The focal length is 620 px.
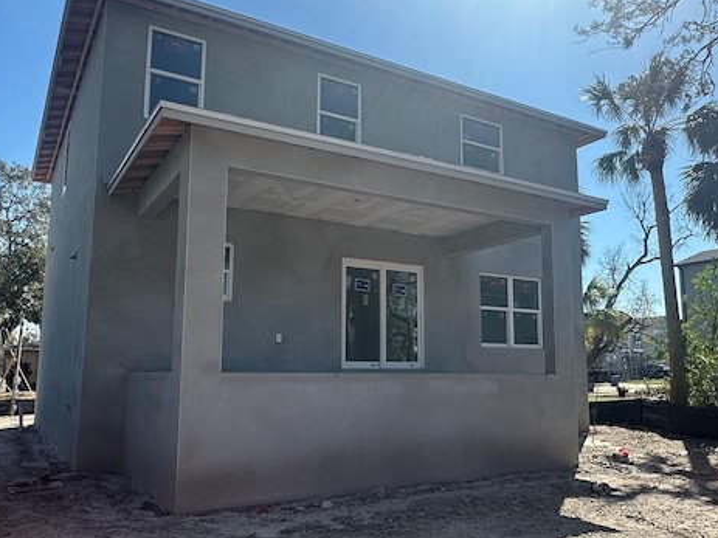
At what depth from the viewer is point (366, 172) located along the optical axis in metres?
7.91

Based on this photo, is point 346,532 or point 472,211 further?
point 472,211

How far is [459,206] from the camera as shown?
28.3 ft

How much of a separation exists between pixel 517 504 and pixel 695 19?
729 centimetres

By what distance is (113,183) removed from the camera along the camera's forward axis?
867cm

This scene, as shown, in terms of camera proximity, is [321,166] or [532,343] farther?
[532,343]

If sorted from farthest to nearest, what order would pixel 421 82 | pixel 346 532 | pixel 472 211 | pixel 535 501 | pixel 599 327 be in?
pixel 599 327, pixel 421 82, pixel 472 211, pixel 535 501, pixel 346 532

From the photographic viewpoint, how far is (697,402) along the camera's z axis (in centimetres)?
1423

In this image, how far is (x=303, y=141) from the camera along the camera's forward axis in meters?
7.27

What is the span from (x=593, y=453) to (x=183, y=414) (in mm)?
7894

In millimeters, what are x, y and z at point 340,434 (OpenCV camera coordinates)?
(-217, 1979, 7311)

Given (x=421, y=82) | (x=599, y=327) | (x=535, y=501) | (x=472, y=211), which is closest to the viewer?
(x=535, y=501)

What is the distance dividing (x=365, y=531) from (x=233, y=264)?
4869 millimetres

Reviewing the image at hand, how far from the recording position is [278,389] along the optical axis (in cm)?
692

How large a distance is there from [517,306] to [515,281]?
518 millimetres

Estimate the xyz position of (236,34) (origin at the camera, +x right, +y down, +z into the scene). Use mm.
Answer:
(-2036, -3907, 10445)

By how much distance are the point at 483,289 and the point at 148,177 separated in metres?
6.69

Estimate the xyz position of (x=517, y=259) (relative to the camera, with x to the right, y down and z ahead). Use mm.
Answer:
(3293, -192, 12690)

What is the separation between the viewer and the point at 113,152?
9.29 m

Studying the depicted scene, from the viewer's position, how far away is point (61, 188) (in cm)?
1368

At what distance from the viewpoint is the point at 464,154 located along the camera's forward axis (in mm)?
12720

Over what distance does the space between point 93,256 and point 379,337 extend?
15.6 ft

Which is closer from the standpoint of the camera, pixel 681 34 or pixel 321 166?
pixel 321 166
